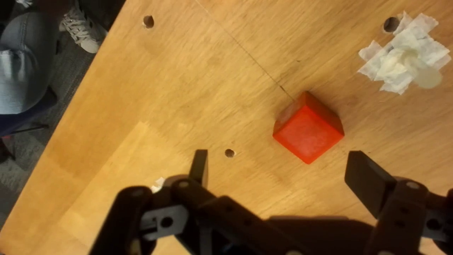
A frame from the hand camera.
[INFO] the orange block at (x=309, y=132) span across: 4.5 cm
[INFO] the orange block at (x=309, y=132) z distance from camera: 18.7 cm
